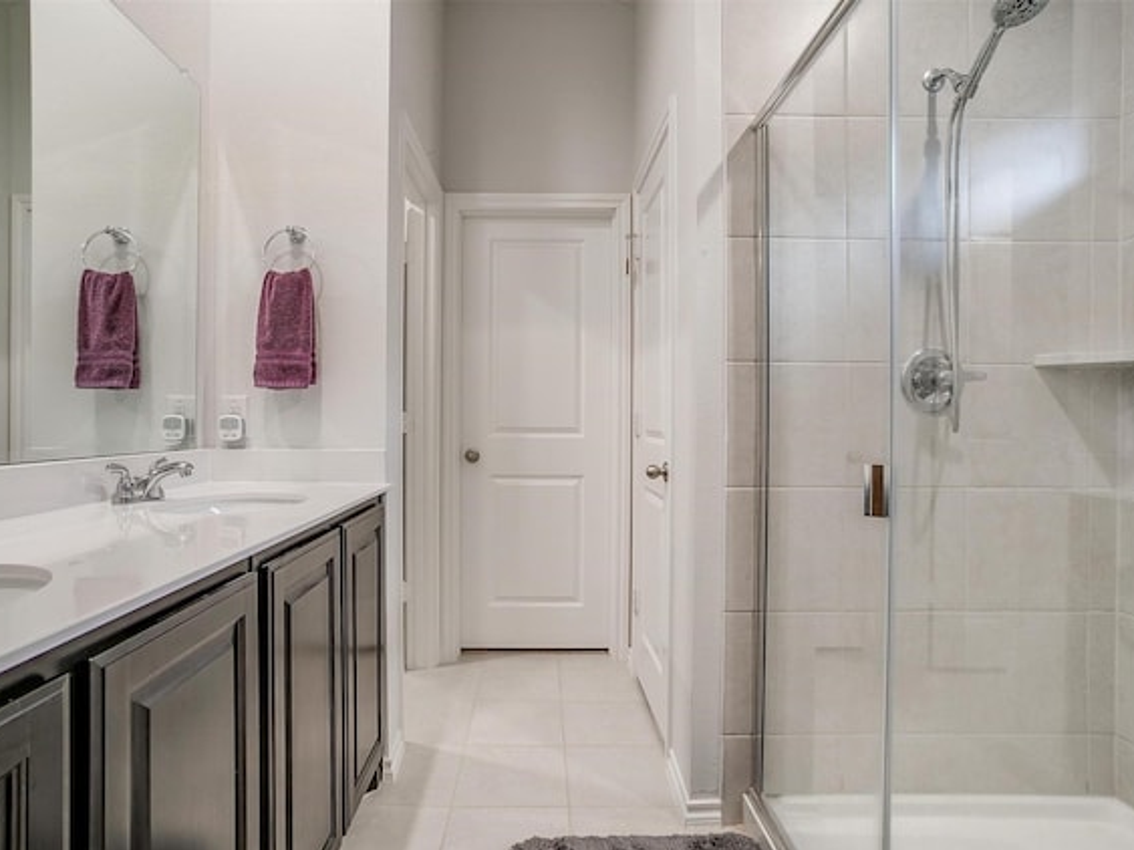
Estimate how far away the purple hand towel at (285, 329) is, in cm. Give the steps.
Opposite edges: (285, 270), (285, 390)
Actual size ≈ 33.6 cm
Size in the image = 390 − 270 = 120 px
Focal length ≈ 590 px
Depth = focal length × actual size ÷ size in the image = 590 × 33.6 ÷ 120 = 165.2 cm
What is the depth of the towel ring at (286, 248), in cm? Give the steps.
Opposite edges: (261, 250), (315, 250)
Actual size ≈ 15.5 cm
Size in the image = 315 − 261 = 54 px
Depth = focal length × actual size ÷ size in the image = 590 × 15.5 ÷ 54 = 169.4 cm
